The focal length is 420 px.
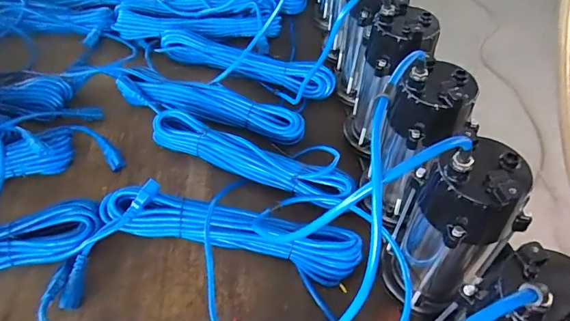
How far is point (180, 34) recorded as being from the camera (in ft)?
2.87

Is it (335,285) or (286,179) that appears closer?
(335,285)

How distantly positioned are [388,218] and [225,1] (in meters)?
0.63

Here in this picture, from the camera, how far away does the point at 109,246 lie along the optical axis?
0.59 m

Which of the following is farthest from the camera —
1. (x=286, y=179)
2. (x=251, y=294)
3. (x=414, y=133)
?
(x=286, y=179)

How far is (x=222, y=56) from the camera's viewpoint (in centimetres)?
83.9

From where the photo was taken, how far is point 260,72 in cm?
81.2

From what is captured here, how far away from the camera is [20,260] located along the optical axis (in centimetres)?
54.8

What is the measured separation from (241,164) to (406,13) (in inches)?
12.68

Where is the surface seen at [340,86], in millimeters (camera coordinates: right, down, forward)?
(104, -139, 785)

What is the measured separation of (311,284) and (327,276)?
0.02m

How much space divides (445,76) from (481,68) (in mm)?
2113

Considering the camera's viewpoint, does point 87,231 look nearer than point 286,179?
Yes

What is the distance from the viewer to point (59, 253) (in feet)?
1.80

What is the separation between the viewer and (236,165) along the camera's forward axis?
2.125 feet

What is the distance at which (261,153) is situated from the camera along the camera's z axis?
0.64 m

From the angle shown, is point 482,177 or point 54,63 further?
point 54,63

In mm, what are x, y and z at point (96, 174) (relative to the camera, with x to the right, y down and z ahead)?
(-308, 23, 685)

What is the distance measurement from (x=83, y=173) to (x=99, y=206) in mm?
144

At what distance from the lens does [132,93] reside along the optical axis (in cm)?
73.9

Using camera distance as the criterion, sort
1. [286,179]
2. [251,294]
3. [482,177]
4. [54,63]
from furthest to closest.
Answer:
1. [54,63]
2. [286,179]
3. [251,294]
4. [482,177]

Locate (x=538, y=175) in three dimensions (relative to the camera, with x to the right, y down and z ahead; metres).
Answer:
(1.178, 0.068, 1.949)

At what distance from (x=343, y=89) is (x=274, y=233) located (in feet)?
1.12
